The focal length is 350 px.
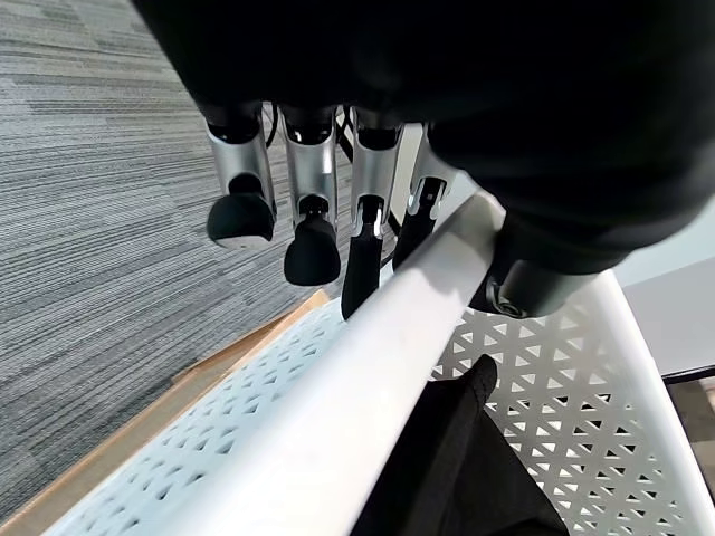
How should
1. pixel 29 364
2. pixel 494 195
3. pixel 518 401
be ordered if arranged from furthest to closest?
pixel 29 364 → pixel 518 401 → pixel 494 195

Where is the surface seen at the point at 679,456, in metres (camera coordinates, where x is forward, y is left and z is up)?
(0.164, -0.151, -0.081)

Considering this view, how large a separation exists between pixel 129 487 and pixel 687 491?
24.9 centimetres

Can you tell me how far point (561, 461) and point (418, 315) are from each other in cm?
17.9

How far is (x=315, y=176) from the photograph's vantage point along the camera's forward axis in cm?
12.2

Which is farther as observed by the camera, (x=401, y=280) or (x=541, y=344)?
(x=541, y=344)

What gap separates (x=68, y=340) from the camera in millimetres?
567

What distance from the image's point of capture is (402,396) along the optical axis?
7.0 cm

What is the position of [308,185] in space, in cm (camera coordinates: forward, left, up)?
(12.4, 1.9, 3.6)

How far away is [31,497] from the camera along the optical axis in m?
0.466

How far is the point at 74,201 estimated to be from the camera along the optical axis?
0.657 m

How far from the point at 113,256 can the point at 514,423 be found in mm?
745

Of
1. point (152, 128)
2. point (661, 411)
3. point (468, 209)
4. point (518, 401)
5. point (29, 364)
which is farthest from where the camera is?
point (152, 128)

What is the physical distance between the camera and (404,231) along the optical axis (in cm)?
13.1

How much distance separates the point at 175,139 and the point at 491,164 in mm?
1017

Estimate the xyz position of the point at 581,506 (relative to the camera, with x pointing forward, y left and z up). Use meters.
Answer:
(0.204, -0.129, -0.129)

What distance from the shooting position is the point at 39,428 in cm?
49.9

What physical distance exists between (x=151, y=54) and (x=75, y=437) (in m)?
0.949

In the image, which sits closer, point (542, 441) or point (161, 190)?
point (542, 441)

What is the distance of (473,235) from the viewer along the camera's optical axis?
0.108m

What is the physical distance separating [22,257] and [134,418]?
0.320m

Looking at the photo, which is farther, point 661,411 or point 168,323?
point 168,323

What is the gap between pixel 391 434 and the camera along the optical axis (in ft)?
0.214
